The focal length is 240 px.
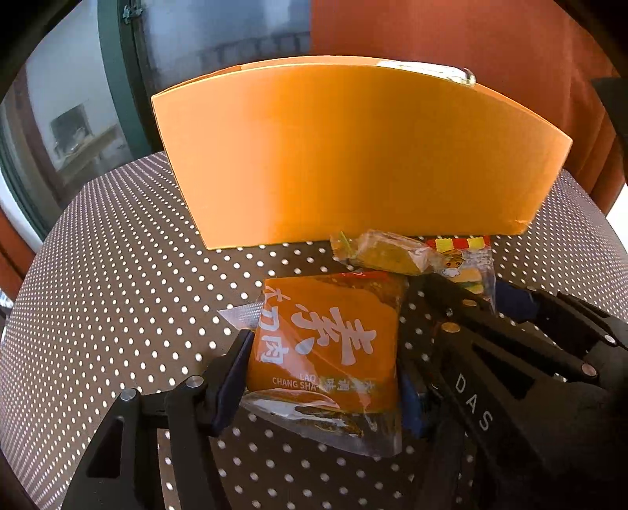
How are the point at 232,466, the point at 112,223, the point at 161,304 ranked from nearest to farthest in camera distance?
the point at 232,466 < the point at 161,304 < the point at 112,223

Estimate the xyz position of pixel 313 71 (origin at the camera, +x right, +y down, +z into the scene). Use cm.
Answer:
(-0.2, -7.9, 7.2)

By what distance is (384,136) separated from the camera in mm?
99

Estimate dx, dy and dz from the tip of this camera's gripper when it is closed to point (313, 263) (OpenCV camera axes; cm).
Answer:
(-0.3, -3.8, 1.5)

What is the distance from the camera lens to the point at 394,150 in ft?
0.344

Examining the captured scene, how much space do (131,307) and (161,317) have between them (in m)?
0.032

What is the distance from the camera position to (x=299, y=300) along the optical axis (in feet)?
0.336

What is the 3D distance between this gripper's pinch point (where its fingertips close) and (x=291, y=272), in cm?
3.8

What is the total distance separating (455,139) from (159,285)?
0.199 m

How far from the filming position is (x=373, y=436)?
0.083m

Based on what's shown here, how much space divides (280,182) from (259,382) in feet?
0.314

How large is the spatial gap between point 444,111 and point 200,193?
0.134 m

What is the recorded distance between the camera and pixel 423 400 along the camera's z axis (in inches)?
2.53

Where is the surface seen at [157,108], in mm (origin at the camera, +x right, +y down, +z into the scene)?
(-74, -75, 74)

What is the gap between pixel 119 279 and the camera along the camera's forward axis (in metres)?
0.141

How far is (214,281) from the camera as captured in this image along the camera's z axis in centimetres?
13.8

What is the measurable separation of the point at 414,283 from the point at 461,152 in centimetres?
8.0

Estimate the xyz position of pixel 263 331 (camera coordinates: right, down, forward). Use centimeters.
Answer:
(-2.3, 2.6, 9.7)

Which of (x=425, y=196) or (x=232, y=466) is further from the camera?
(x=425, y=196)

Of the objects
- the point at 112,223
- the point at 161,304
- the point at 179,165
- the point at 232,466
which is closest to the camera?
the point at 232,466

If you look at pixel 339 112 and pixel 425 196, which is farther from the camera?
pixel 425 196

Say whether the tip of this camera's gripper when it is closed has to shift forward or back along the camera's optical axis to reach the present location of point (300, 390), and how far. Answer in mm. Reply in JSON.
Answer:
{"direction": "back", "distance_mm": 44}

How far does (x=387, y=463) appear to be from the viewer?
0.077m

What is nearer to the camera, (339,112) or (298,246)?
(339,112)

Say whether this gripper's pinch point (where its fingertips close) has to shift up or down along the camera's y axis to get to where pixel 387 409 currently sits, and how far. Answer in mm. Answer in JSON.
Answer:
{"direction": "down", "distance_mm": 22}

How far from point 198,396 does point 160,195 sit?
226mm

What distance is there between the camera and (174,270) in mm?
145
